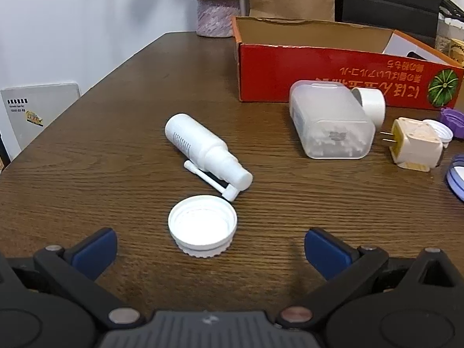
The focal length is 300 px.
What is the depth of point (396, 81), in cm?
31.0
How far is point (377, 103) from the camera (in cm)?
25.5
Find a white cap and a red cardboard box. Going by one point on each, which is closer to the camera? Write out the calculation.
White cap: pixel (203, 222), depth ≈ 17.3 cm
Red cardboard box: pixel (278, 53), depth ≈ 30.3 cm
Comparison: 17.3 < 30.3
Closer: white cap
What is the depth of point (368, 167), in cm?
23.5
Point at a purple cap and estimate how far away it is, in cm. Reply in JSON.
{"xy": [462, 126], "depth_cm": 25.3}
